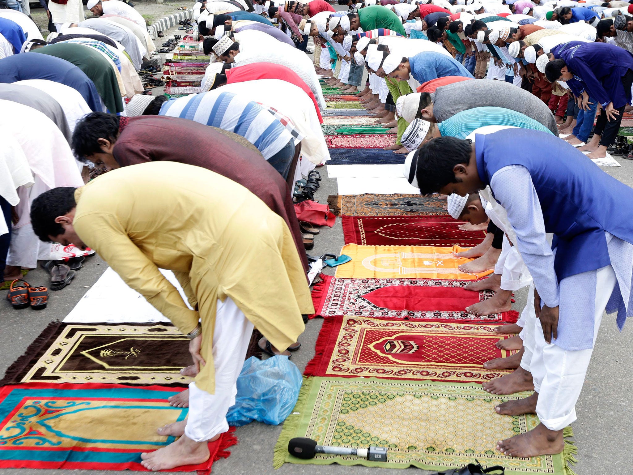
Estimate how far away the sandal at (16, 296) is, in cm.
343.2
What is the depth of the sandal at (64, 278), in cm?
372.9
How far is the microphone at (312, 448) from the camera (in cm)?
225.8
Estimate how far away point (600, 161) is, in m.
6.062
